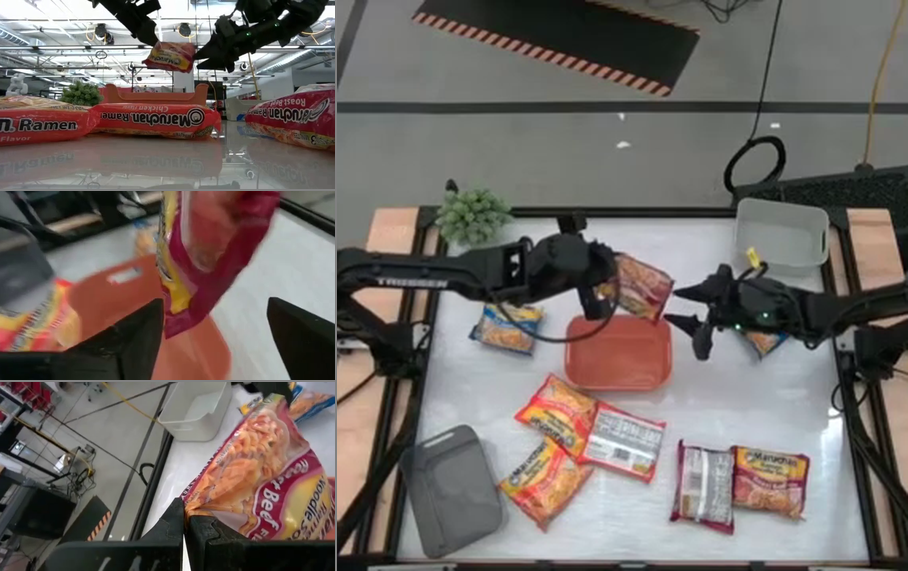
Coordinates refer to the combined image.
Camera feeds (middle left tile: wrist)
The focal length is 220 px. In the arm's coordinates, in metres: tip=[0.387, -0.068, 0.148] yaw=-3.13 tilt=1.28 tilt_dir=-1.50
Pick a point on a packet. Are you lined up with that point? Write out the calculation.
Packet: at (206, 226)
Going straight down, the gripper lands at: (215, 305)
Error right in the image ≈ 0.004 m
Error up in the image ≈ -0.005 m, after correcting for the viewing angle (in raw pixels, the point is above the landing spot)
Image right, in the arm's axes = (cos(yaw), sin(yaw)) = (cos(-3.13), sin(-3.13)) = (-1.000, -0.012)
Image up, in the arm's axes = (-sin(yaw), cos(yaw)) = (0.012, -1.000)
Move = error right × image right + error up × image up = 0.004 × (-1.000, -0.012) + (-0.005) × (0.012, -1.000) = (-0.004, 0.005) m
Goal = tip + move = (0.387, -0.068) + (-0.004, 0.005) = (0.383, -0.063) m
Distance to move = √((-0.004)² + 0.005²) = 0.006 m
Lined up (within 0.02 m)? 0.006 < 0.02, so yes
